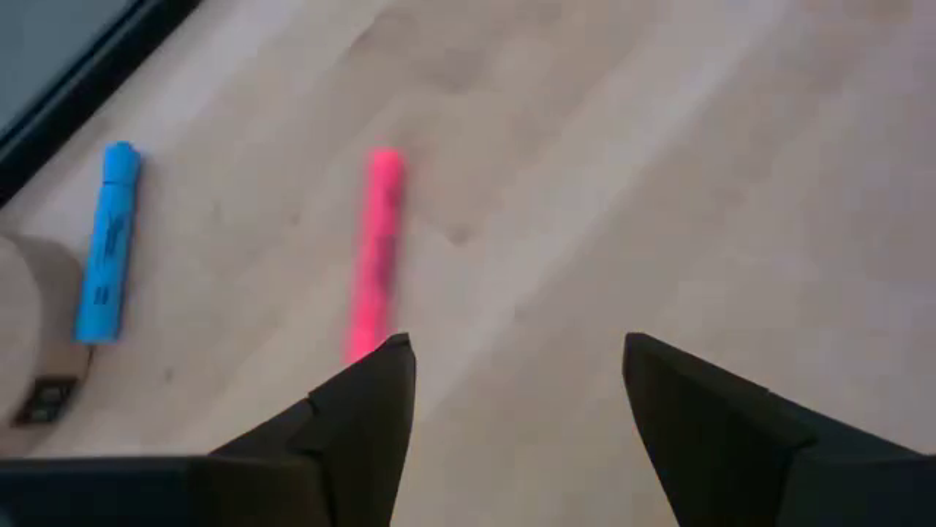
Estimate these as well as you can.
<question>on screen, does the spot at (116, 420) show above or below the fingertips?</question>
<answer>below</answer>
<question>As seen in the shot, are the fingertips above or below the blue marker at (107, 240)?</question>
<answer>below</answer>
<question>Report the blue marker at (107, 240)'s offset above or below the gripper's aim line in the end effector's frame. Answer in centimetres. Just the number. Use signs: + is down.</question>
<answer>2.4</answer>
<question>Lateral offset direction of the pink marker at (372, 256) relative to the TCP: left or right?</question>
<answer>left</answer>
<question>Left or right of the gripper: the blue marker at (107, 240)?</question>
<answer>left</answer>
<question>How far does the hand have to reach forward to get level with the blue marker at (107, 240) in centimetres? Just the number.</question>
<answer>17.0</answer>
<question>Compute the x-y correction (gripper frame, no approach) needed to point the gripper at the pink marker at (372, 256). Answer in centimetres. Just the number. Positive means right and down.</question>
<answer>[-6.6, 2.9]</answer>
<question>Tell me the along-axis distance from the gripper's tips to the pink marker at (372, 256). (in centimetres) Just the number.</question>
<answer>15.4</answer>
